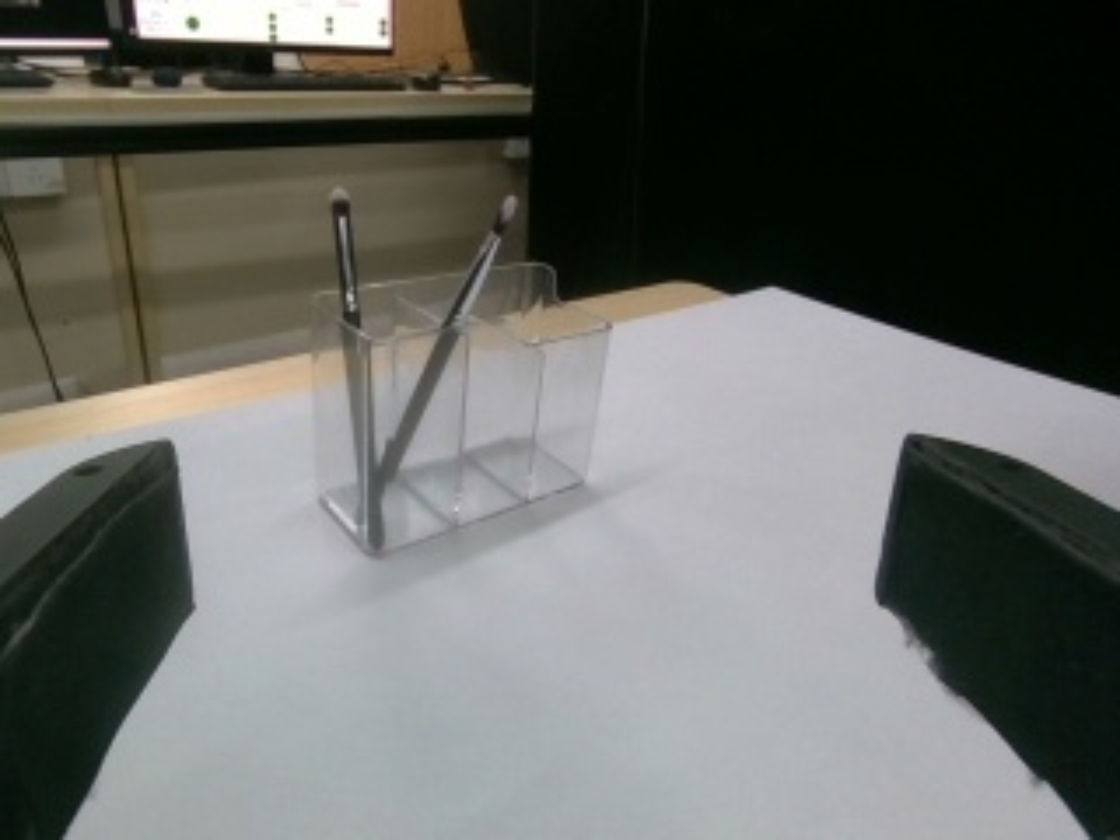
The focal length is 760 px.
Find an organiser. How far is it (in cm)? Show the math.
Position in the image: (498, 449)
Edge pixels: (316, 428), (600, 386)
Apparent size = sqrt((600 - 316)^2 + (428 - 386)^2) = 287 px
Physical size: about 13.2 cm
Distance from the camera = focal length * physical size / apparent size = 760 * 13.2 / 287 = 35.0 cm
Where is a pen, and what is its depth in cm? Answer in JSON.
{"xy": [481, 264], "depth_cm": 29.1}
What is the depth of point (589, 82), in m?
1.415
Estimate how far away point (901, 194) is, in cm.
112.7
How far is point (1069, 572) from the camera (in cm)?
7.0
